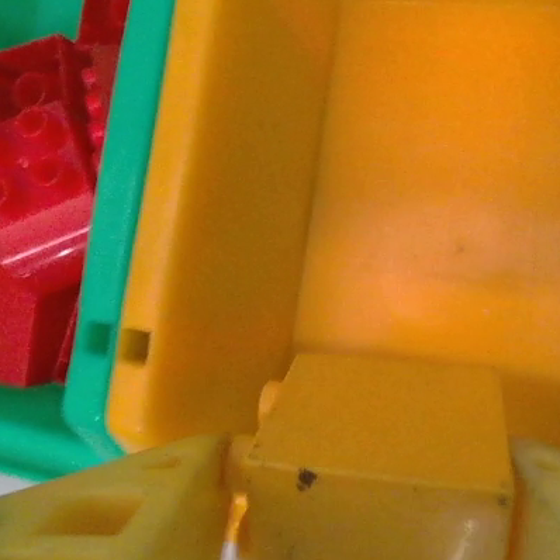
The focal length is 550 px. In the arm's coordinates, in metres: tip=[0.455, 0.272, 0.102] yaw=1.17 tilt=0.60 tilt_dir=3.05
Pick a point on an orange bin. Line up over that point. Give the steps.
Orange bin: pixel (505, 148)
Where the gripper would land: (362, 462)
Offset right in the picture ≈ 0.029 m
Offset up in the picture ≈ 0.077 m
Picture right, in the arm's axes = (cos(yaw), sin(yaw)) = (cos(1.17), sin(1.17)) = (0.390, 0.921)
Picture up, in the arm's axes = (-sin(yaw), cos(yaw)) = (-0.921, 0.390)
Move = offset right · picture right + offset up · picture up = 0.029 · (0.390, 0.921) + 0.077 · (-0.921, 0.390) = (-0.060, 0.057) m
New position = tip + move = (0.455, 0.272) + (-0.060, 0.057) = (0.395, 0.329) m
Length of the move = √((-0.060)² + 0.057²) = 0.083 m
Lined up already (within 0.02 m)? 0.083 ≥ 0.02, so no
